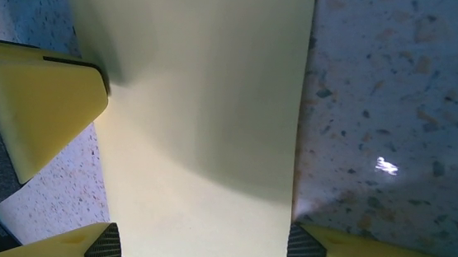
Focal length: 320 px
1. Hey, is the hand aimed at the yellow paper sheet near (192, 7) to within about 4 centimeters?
No.
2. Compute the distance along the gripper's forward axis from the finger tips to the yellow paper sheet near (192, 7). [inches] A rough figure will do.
~1 inch.
